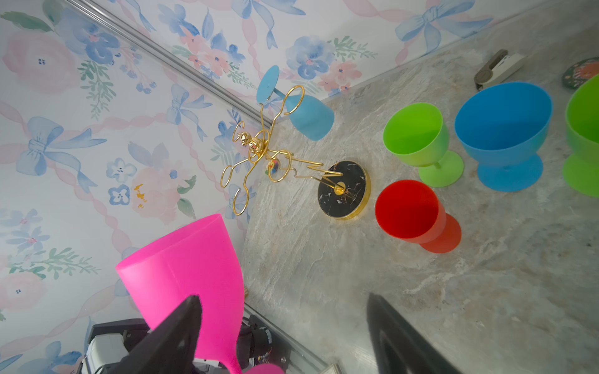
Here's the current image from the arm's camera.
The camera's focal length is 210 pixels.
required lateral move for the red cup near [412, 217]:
Right
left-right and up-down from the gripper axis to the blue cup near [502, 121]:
Right: 12.1 inches; up: 1.3 inches
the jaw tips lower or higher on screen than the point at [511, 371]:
Higher
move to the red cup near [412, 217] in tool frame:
Right: 8.8 inches; down: 4.6 inches; forward: 9.1 inches
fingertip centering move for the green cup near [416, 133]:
Right: 9.5 inches; up: 0.1 inches
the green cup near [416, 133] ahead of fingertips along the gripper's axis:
12.0 inches
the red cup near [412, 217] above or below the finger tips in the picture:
Above
